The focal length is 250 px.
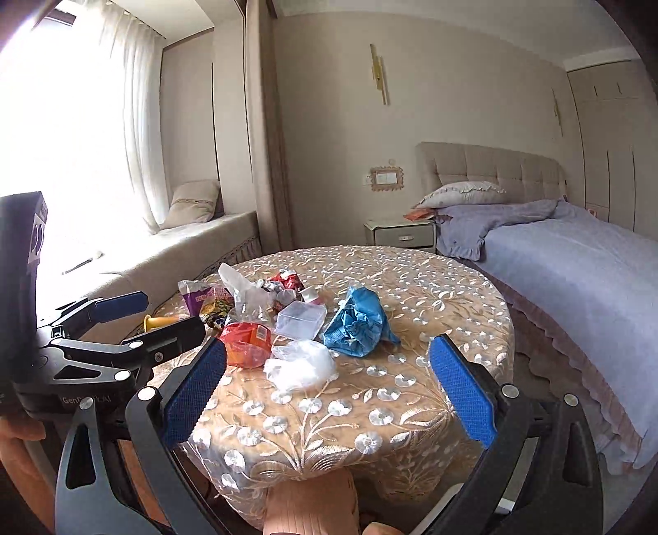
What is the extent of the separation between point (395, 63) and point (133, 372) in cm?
244.8

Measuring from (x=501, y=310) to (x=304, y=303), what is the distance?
341 millimetres

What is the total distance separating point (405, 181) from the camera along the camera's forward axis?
1.94m

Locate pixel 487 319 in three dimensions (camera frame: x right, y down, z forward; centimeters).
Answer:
(25.6, 7.8, 34.6)

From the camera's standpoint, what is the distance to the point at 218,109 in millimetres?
1360

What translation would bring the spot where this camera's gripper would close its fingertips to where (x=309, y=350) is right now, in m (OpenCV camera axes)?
(-0.023, 0.052, 0.139)

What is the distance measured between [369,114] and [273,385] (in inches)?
81.47

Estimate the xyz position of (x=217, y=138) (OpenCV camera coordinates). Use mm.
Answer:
(-761, -896, 1435)

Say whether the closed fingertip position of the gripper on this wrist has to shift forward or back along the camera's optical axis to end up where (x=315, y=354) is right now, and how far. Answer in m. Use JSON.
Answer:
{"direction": "forward", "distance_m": 0.133}

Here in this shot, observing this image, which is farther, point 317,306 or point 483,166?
point 483,166

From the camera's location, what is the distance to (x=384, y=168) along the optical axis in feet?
6.24

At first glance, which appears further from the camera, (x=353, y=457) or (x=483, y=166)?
(x=483, y=166)

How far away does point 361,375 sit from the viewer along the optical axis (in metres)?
0.28

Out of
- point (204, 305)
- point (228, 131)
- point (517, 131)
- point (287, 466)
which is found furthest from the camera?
point (517, 131)

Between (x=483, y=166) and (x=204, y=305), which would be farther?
(x=483, y=166)

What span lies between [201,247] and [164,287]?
0.28 meters

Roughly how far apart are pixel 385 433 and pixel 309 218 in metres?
1.93

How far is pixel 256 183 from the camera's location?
4.449ft

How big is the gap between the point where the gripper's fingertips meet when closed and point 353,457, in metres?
0.14

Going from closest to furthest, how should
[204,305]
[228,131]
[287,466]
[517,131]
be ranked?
[287,466] → [204,305] → [228,131] → [517,131]

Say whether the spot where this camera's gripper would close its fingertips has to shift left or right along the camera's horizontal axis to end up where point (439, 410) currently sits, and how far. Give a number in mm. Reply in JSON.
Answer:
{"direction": "right", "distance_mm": 108}

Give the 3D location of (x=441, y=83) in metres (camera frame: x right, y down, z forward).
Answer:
(1.002, -1.664, 1.623)

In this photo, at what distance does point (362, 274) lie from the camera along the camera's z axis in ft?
1.98

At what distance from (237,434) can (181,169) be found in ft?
6.18

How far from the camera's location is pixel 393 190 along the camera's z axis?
196.3 centimetres

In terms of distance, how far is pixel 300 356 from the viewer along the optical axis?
26.7 centimetres

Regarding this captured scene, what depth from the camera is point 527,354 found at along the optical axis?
2.631 feet
